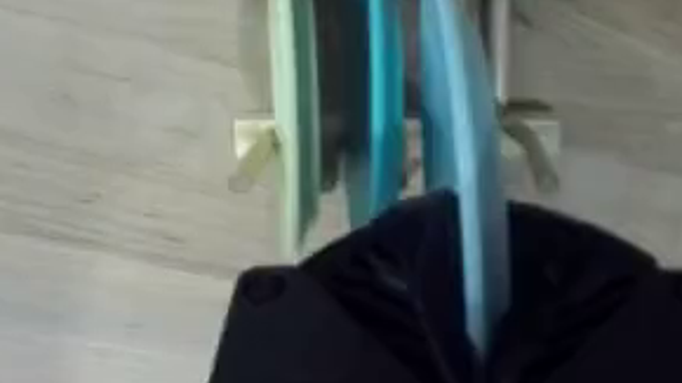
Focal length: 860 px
Taking 100 millimeters as the threshold, is the cream plate at x=283, y=45 beyond it from the camera? (yes/no)
Answer:
yes
Let me know the depth of pixel x=146, y=90. In mm, please. Number only.
Answer:
352
Is the teal plate at x=370, y=55 or is pixel x=19, y=85 the farther one from the camera?
Answer:
pixel x=19, y=85
Length of the straight line joining the cream plate at x=283, y=45 and pixel x=15, y=196? In mm, please. Number only.
Answer:
189
Could you estimate how far pixel x=15, y=196 is from the camera? In mm, please. Number only.
Answer:
371
